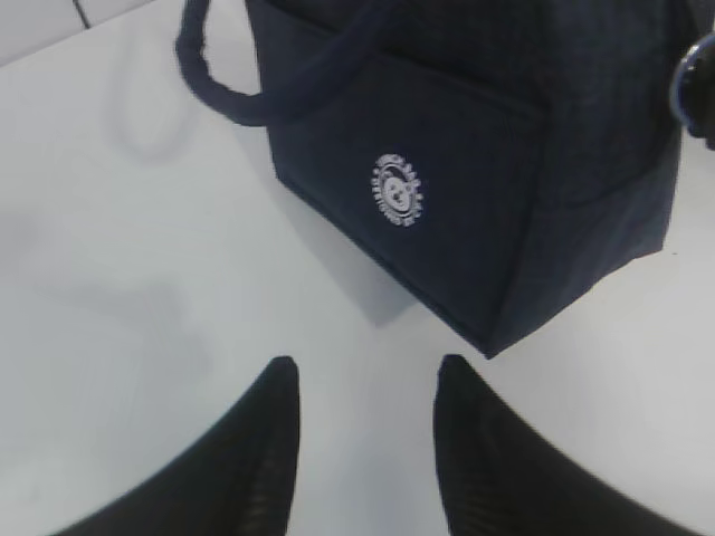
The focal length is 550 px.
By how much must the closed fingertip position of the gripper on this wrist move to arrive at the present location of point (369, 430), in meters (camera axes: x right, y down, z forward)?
(0.004, 0.066, 0.190)

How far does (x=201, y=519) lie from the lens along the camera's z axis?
6.4cm

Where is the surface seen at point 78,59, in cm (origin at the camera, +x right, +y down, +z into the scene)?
(-22.3, -15.2, 44.4)

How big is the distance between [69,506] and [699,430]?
0.345 metres

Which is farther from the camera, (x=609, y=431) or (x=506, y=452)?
(x=609, y=431)

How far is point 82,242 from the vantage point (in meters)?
0.363

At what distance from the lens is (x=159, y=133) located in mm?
409

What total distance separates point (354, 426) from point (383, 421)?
1.7 cm

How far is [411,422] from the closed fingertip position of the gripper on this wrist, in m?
0.204

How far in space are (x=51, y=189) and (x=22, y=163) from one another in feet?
0.111

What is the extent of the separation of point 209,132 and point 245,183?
5.5cm

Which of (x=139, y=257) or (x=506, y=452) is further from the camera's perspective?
(x=139, y=257)

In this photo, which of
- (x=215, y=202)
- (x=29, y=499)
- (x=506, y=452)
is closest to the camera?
(x=506, y=452)

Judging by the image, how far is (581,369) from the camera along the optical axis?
329 millimetres

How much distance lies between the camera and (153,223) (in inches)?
14.63

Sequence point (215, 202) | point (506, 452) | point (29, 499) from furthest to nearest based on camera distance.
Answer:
1. point (215, 202)
2. point (29, 499)
3. point (506, 452)

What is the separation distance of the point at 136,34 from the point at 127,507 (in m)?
0.471

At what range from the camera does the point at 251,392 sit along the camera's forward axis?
0.102 metres

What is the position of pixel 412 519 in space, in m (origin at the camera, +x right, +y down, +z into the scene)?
(0.029, 0.140, 0.288)

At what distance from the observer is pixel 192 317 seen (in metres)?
0.340

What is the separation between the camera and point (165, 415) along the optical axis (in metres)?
0.311

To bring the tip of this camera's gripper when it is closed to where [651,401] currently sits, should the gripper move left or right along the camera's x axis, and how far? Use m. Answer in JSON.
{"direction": "right", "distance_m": 0.167}

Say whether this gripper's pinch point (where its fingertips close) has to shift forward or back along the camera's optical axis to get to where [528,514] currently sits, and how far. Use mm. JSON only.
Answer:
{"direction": "back", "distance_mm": 55}

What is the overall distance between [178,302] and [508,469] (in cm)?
30.0

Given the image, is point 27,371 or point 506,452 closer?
point 506,452

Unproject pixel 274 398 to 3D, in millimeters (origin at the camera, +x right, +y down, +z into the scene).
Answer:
(-15, 26, 96)

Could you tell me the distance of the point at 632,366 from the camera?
0.331 metres
